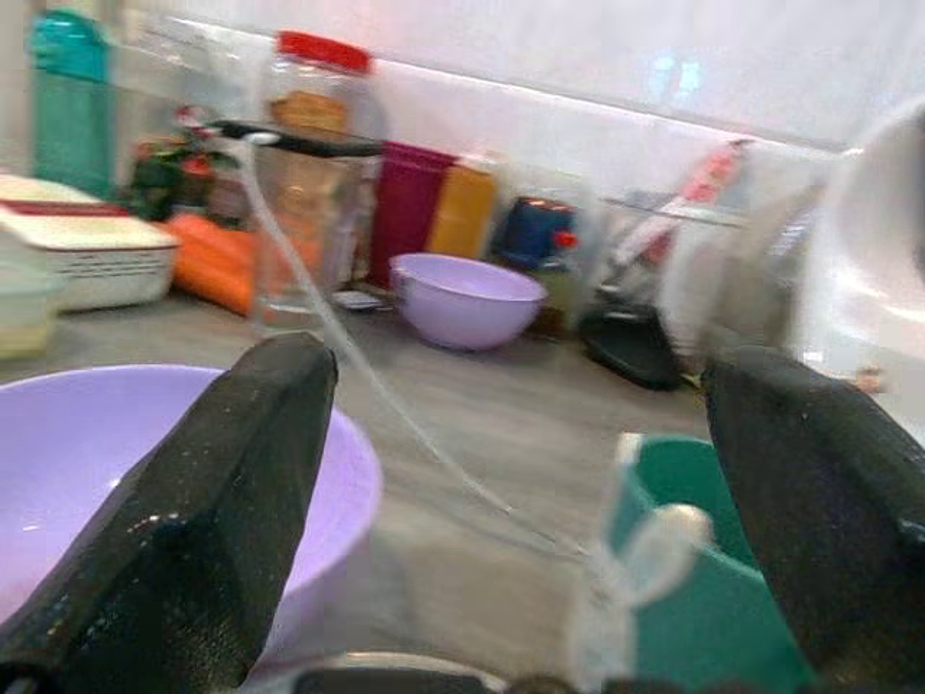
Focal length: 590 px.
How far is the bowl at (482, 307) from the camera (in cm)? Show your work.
Actual size ~ 12.5 cm
Edges: (394, 292), (535, 316)
Size in pixels = sqrt((535 - 394)**2 + (316 - 292)**2) = 143 px
Depth = focal length * actual size / size in pixels = 590 * 12.5 / 143 = 51.6 cm
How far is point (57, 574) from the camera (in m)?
0.06
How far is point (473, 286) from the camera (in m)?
0.57
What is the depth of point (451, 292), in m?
0.48
